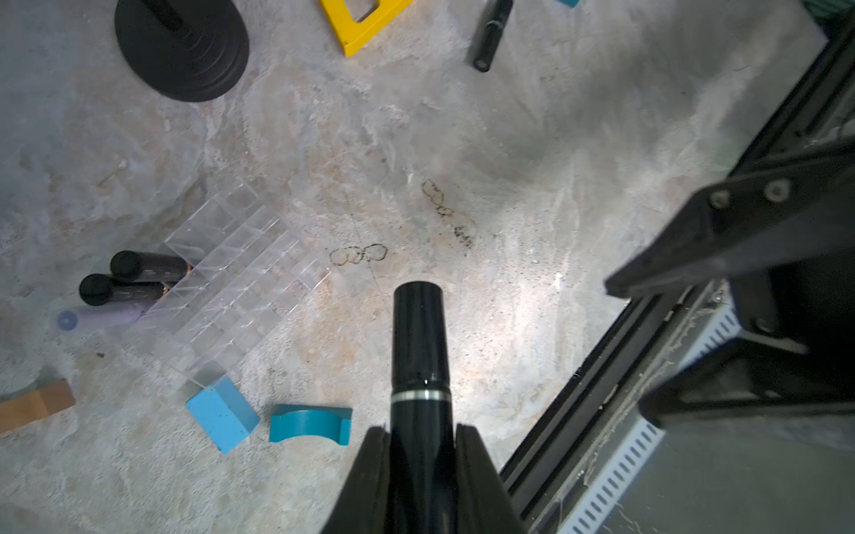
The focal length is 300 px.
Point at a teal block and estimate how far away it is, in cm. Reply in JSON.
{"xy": [295, 419], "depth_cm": 29.7}
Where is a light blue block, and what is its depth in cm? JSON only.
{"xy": [221, 410], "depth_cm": 27.5}
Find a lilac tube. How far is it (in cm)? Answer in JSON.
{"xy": [87, 317], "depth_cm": 19.9}
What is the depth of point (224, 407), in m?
0.28
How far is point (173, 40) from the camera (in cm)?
27.8
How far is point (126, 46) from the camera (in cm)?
27.8
